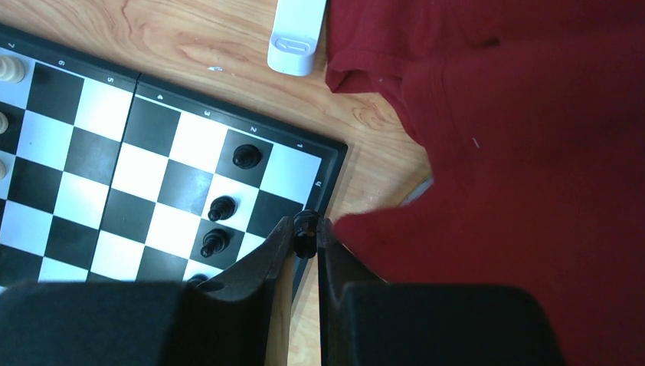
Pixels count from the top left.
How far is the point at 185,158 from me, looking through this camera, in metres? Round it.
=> 0.22
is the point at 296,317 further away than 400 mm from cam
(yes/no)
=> no
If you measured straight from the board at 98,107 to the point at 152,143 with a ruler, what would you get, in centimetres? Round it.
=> 4
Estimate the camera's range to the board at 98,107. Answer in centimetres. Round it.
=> 21
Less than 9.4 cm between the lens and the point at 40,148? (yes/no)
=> no
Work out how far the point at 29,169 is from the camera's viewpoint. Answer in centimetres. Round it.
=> 22
